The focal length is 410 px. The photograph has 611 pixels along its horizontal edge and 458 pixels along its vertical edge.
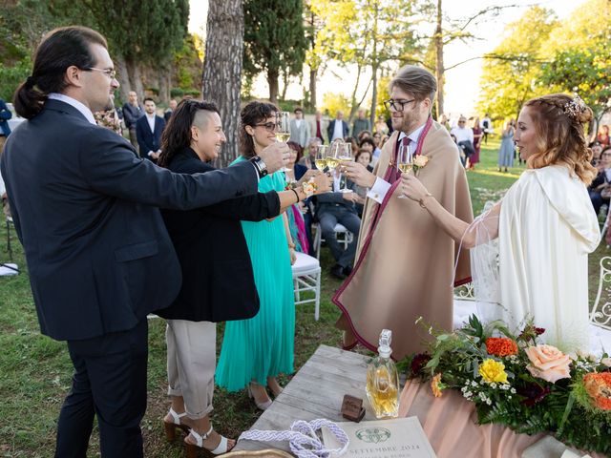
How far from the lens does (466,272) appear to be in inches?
114

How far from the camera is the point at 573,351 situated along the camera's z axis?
187 centimetres

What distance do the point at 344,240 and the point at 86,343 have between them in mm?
4792

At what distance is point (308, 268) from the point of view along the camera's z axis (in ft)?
13.1

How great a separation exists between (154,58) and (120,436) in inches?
879

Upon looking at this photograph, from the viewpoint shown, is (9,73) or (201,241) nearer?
(201,241)

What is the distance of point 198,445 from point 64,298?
1.32 metres

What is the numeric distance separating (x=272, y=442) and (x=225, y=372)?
1.32 m

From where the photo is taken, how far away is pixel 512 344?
1.65 m

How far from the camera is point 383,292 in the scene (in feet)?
8.68

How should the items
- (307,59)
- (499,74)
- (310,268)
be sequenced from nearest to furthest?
1. (310,268)
2. (307,59)
3. (499,74)

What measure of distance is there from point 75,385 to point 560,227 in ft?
8.04

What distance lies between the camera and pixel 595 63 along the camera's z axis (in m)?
11.8

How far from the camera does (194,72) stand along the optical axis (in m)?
28.2

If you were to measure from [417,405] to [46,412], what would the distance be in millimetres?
2662

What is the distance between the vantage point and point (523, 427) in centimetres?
151

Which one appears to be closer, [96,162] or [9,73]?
[96,162]

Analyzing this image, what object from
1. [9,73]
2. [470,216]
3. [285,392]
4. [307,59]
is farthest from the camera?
[307,59]

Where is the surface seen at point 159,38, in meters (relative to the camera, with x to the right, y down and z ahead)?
(-7.23, -9.46, 20.27)

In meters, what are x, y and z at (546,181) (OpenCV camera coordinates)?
(1.10, -0.22, 1.86)

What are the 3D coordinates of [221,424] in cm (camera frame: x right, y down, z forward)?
(-59, 137, 287)

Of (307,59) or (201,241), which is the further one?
(307,59)

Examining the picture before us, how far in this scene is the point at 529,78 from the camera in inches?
1039
